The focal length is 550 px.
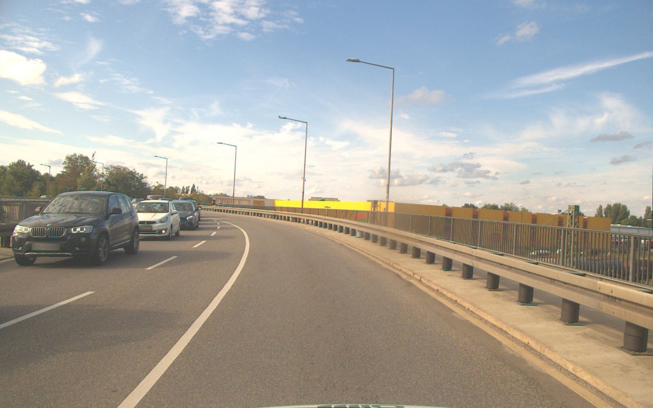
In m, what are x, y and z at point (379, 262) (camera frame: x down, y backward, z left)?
(1.53, -14.23, -1.23)

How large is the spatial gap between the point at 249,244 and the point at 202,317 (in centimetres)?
1247

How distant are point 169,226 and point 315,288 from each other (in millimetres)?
12607

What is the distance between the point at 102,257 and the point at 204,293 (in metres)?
4.86

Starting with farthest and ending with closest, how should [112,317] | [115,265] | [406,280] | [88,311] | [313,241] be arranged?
[313,241]
[115,265]
[406,280]
[88,311]
[112,317]

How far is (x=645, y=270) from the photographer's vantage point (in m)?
9.64

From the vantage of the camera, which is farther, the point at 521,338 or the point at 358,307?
the point at 358,307

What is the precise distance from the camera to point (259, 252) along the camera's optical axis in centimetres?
1665

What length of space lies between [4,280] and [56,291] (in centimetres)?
188

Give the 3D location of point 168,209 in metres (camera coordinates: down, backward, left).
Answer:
(0.34, -22.86, 6.79)

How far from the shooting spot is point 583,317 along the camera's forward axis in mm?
7200

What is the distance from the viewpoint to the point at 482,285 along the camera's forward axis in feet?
32.2

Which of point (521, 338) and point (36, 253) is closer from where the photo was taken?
point (521, 338)

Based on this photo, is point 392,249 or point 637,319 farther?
point 392,249

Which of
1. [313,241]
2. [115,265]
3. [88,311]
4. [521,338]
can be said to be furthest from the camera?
[313,241]

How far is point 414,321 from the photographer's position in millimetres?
7242

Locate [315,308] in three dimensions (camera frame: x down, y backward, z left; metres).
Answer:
(1.48, -7.94, 0.24)

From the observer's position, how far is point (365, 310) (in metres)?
7.89

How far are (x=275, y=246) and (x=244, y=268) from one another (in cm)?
640

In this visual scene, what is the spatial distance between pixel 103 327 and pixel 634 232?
893 centimetres

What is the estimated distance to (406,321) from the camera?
23.6 ft

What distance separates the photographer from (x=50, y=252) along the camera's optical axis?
37.3ft

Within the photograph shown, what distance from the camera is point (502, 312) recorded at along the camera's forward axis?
24.5ft
